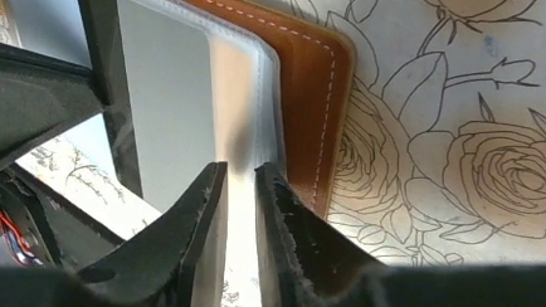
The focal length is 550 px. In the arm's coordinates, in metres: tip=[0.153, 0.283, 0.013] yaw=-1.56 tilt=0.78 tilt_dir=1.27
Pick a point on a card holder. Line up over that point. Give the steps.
Card holder: pixel (315, 49)
Spot straight below the gripper: (248, 168)
Offset right in the image ≈ 0.016 m
Offset up in the image ≈ 0.044 m
Image right, in the arm's axes = (cos(yaw), sin(yaw)) = (cos(-1.56), sin(-1.56)) = (0.011, -1.000)
Image up, in the arm's axes = (-sin(yaw), cos(yaw)) = (1.000, 0.011)
Move = offset right * image right + offset up * image up = 0.016 * (0.011, -1.000) + 0.044 * (1.000, 0.011) = (0.044, -0.016) m
New position = tip + move = (0.153, 0.283) + (0.044, -0.016) = (0.197, 0.267) m
Distance to move = sqrt(0.044^2 + (-0.016)^2) = 0.047 m
Lined up to begin with (within 0.02 m)? 0.047 >= 0.02, so no
